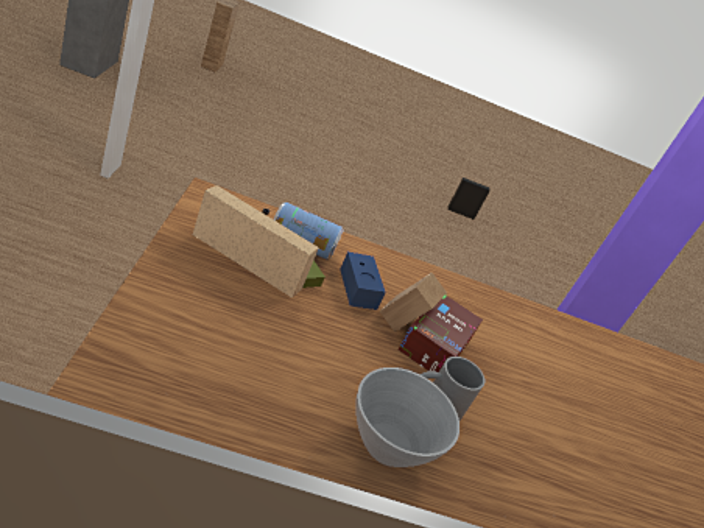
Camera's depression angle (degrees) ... 33
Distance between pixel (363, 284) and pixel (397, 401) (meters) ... 0.25
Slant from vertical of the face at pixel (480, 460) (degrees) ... 90
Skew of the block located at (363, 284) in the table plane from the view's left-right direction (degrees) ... 79
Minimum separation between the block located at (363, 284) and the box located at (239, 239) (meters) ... 0.08
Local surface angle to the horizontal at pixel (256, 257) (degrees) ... 90
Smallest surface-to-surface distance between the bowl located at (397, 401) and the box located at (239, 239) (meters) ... 0.23
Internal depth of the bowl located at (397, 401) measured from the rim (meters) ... 0.07
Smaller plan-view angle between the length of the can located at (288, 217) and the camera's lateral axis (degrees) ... 13
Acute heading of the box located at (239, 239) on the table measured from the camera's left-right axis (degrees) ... 27
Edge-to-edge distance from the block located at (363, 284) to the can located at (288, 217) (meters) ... 0.02
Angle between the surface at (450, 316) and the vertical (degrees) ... 90
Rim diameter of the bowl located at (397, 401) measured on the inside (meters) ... 0.14
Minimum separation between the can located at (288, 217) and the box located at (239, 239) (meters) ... 0.07
